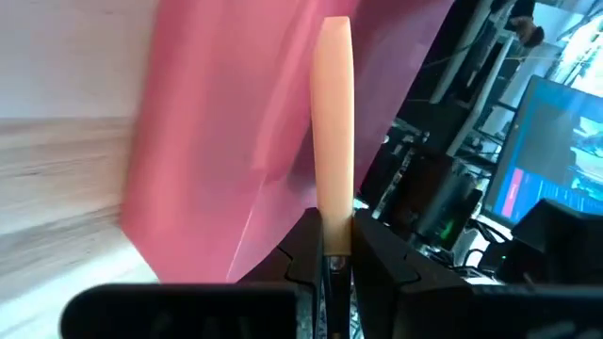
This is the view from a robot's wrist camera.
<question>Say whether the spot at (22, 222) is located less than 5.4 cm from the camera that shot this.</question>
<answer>No.</answer>
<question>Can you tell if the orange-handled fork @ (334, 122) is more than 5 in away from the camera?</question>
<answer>No.</answer>
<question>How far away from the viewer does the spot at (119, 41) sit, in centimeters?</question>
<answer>It's roughly 10.5 cm from the lens.</answer>
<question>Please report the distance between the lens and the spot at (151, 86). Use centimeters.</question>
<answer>12.4 cm.</answer>
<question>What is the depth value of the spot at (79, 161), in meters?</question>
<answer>That's 0.115 m.</answer>
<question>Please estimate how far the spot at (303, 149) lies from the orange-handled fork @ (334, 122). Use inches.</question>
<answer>Around 7.9 in.</answer>
